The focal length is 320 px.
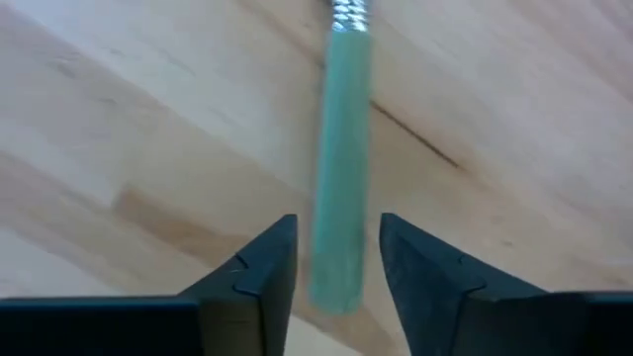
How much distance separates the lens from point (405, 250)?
3.30 inches

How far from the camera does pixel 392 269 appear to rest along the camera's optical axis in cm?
9.4

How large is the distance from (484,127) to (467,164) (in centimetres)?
1.5

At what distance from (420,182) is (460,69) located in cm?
4.3

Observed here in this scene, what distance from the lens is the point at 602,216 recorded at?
12.5cm

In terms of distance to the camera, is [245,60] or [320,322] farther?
[320,322]

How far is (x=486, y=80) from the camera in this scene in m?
0.114

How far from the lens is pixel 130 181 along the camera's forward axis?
124 millimetres

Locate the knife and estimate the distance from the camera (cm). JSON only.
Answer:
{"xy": [340, 169], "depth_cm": 11.3}

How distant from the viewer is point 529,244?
0.128 m

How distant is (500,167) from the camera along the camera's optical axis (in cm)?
12.1

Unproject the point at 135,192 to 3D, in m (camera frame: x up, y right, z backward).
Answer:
(-0.006, -0.071, -0.125)

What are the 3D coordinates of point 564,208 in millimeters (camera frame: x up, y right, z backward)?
(-12, 97, -124)

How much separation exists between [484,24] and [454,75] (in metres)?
0.019

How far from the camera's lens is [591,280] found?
0.429ft

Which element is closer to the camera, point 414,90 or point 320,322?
point 414,90

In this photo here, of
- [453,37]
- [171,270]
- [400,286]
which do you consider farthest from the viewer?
[171,270]
